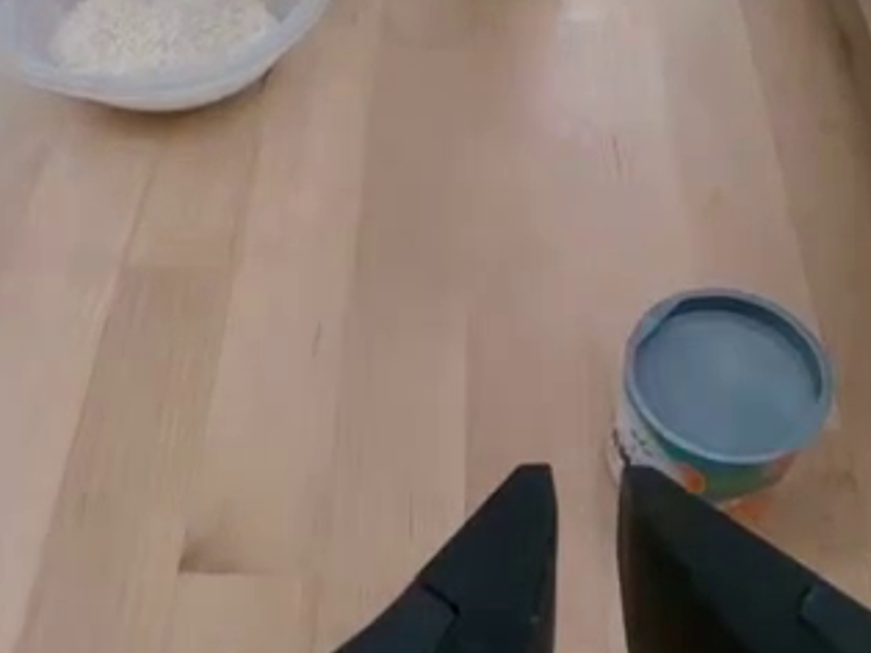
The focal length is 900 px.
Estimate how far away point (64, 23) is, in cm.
42.5
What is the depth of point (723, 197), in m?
0.397
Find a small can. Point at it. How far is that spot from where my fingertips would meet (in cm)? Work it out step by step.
Where the fingertips would meet: pixel (585, 527), depth: about 10.9 cm
Small can: pixel (725, 380), depth: about 28.6 cm
Forward = object depth - fingertip depth = 28.6 - 10.9 = 17.7 cm
Right of the fingertips: about 6.2 cm
Down from the fingertips: about -1.6 cm
Distance = sqrt(forward^2 + right^2 + down^2) = sqrt(17.7^2 + 6.2^2 + (-1.6)^2) = 18.8 cm
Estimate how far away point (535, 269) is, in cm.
37.2
